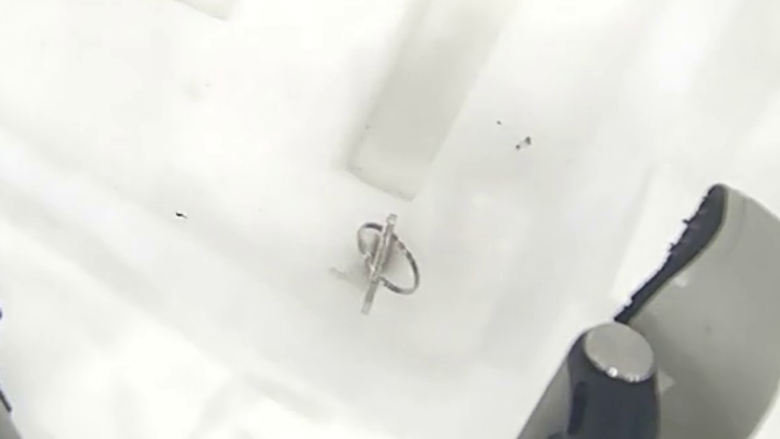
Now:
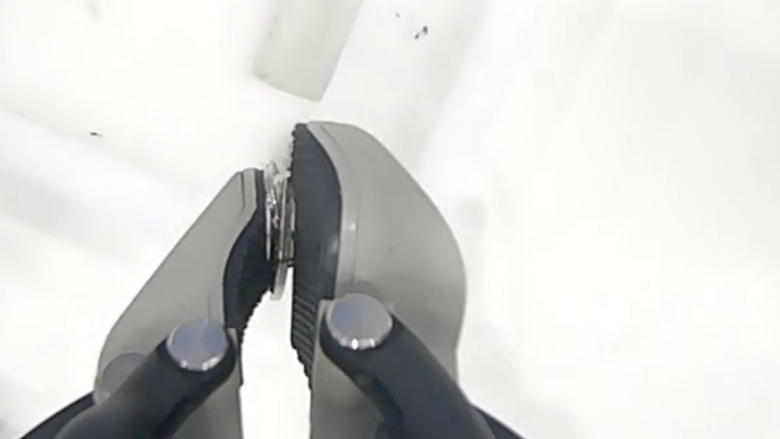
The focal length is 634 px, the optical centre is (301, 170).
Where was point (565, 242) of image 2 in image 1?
hidden
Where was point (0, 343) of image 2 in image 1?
[76, 407]
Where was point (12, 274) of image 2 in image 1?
[95, 341]
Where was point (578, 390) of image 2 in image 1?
out of view
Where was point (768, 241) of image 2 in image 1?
out of view
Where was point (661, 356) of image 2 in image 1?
out of view
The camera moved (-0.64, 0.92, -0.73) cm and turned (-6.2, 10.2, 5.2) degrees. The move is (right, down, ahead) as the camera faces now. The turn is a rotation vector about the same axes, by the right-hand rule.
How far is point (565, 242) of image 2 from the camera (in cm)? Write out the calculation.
Same point in image 1: hidden, so can't triangulate
Depth ≈ 20.9 cm
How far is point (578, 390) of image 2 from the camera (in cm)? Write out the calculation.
Same point in image 1: out of view, so can't triangulate
Depth ≈ 21.5 cm
